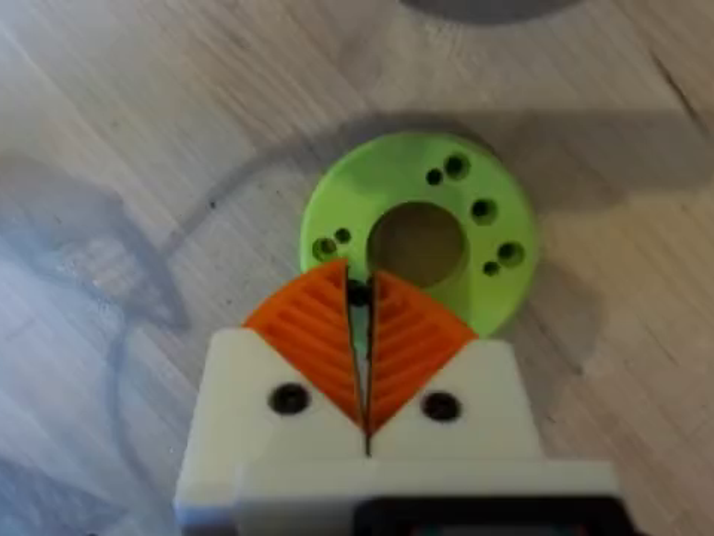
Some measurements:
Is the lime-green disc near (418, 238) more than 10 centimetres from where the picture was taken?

Yep.

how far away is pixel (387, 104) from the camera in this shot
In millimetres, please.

210 millimetres, roughly.

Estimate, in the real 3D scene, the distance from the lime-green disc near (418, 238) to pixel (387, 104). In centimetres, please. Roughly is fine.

About 5 centimetres.

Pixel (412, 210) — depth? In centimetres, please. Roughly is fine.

I'd estimate 22 centimetres.

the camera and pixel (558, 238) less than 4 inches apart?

Nope.

